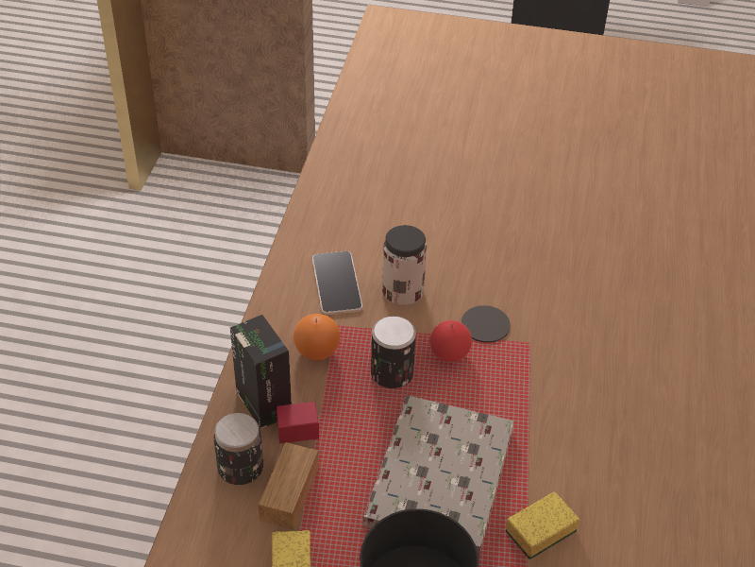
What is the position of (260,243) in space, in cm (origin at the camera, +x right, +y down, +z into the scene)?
(-35.9, -12.3, 356.7)

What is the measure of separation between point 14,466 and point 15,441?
0.079 meters

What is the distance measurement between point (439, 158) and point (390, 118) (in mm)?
168

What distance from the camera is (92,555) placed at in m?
2.790

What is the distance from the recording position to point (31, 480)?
9.635ft

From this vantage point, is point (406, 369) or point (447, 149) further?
point (447, 149)

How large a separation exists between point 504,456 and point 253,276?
1.718m

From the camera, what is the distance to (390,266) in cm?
208.2

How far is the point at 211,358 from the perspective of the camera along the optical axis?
3.235m

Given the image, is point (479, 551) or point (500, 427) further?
point (500, 427)

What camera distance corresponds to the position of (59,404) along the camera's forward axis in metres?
3.109

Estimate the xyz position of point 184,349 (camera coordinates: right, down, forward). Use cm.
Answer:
(-53.8, 18.3, 325.7)

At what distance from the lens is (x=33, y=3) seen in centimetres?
448.8

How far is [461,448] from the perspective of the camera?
1883 mm

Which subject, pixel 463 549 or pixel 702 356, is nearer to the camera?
pixel 463 549

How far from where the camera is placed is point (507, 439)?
6.224 ft

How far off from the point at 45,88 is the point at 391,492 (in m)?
2.765
